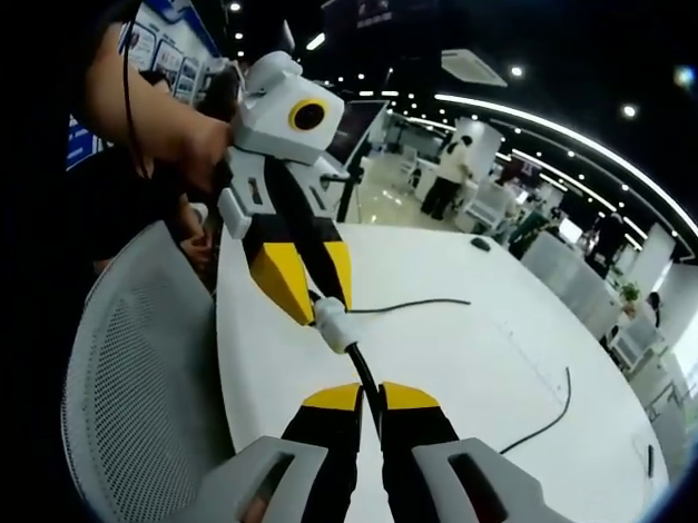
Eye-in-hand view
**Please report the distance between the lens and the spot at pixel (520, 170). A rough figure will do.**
271 centimetres.

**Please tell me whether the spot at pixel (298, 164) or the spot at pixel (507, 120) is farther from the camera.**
The spot at pixel (507, 120).

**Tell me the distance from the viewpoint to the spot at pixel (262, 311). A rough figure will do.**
36 centimetres.

